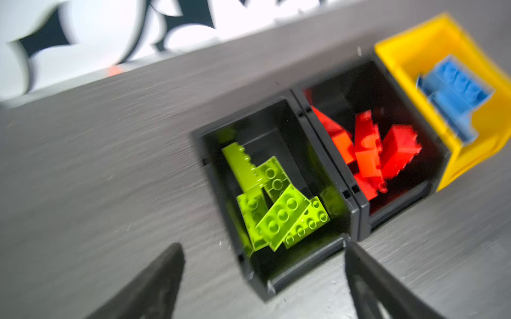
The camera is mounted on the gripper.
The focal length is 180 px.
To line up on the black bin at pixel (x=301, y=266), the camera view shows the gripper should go down.
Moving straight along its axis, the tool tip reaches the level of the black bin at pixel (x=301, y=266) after 5 cm.
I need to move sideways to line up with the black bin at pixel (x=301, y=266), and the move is 4 cm right.
